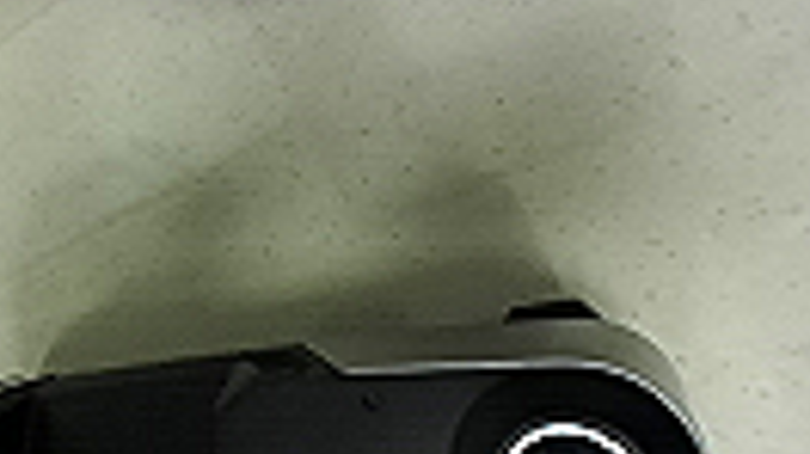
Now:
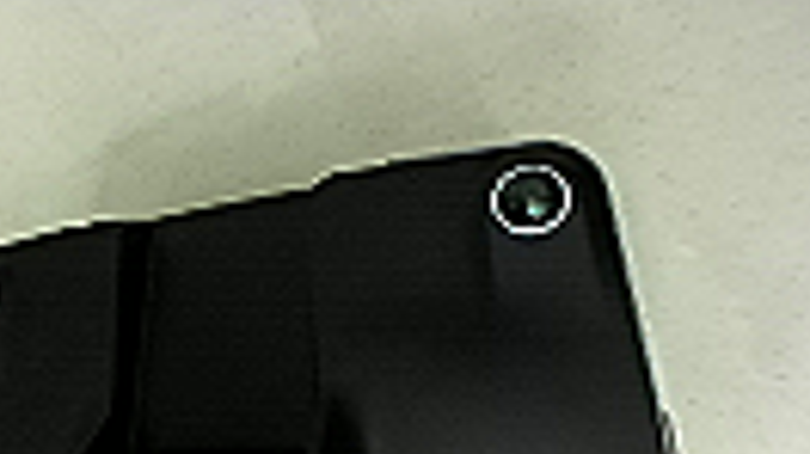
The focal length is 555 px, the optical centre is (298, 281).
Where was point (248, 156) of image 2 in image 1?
[196, 238]
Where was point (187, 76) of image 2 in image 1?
[120, 134]
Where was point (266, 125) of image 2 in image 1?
[217, 199]
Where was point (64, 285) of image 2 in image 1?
out of view
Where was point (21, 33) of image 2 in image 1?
out of view
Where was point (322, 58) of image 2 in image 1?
[283, 110]
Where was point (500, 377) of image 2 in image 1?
out of view
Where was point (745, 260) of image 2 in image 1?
out of view
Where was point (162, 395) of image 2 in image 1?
out of view
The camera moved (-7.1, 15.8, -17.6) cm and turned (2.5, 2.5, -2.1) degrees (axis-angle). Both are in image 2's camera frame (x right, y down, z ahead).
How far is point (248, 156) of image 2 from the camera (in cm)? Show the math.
Same point in image 1: (196, 238)
Lens distortion: small
Corrected for the turn = (196, 238) rotated by (-2.5, -2.5, 2.1) degrees = (172, 258)
Disparity in y = 258 - 156 = 102 px
Pixels from centre = 258 - 281 = -23 px
Depth = (focal length * move down - pixels from centre * move ahead) / disparity = (555 * 15.8 - (-23) * (-17.6)) / 102 = (8769 - 404.8) / 102 = 8364.2 / 102 = 82.0 cm
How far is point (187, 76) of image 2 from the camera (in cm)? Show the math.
Same point in image 1: (120, 134)
Lens distortion: small
Corrected for the turn = (120, 134) rotated by (-2.5, -2.5, 2.1) degrees = (100, 151)
Disparity in x = 100 - 187 = -87 px
Pixels from centre = 100 - 298 = -198 px
Depth = (focal length * move right - pixels from centre * move ahead) / disparity = (555 * (-7.1) - (-198) * (-17.6)) / (-87) = (-3940.5 - 3484.8) / (-87) = -7425.3 / (-87) = 85.3 cm
